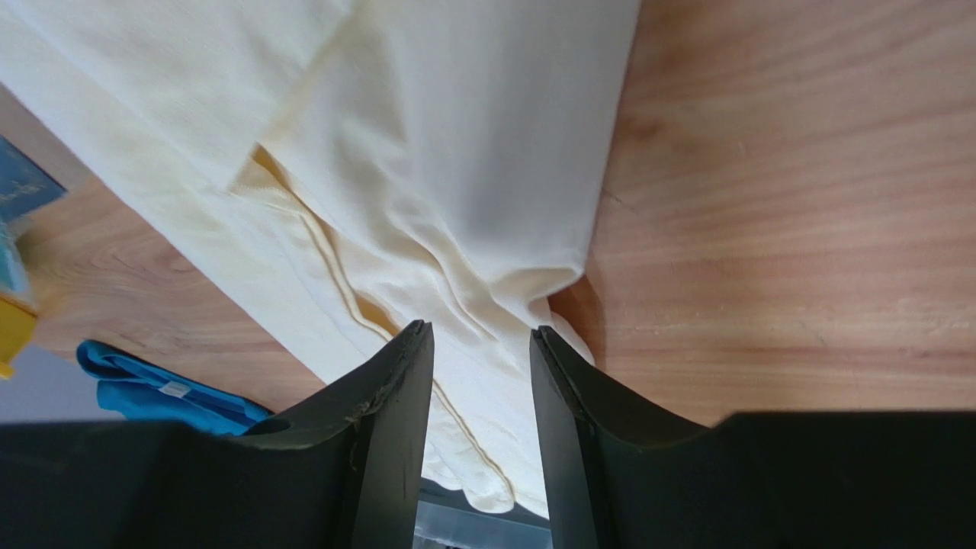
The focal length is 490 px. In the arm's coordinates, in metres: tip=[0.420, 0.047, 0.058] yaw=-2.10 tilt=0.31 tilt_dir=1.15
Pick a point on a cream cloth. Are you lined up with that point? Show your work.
Cream cloth: pixel (354, 143)
Going straight down, the gripper lands at: (509, 249)
Offset right in the image: about -0.051 m
Offset up in the image: about 0.032 m
Image right, in the arm's axes = (cos(yaw), sin(yaw)) = (cos(-2.10), sin(-2.10)) = (-0.505, -0.863)
Image up, in the arm's axes = (-sin(yaw), cos(yaw)) = (0.863, -0.505)
Move = offset right * image right + offset up * image up = -0.051 * (-0.505, -0.863) + 0.032 * (0.863, -0.505) = (0.053, 0.028) m
Target = tip + move = (0.420, 0.047) + (0.053, 0.028) = (0.473, 0.075) m
Distance to move = sqrt(0.053^2 + 0.028^2) = 0.060 m
Lined up (within 0.02 m)? 0.060 >= 0.02, so no
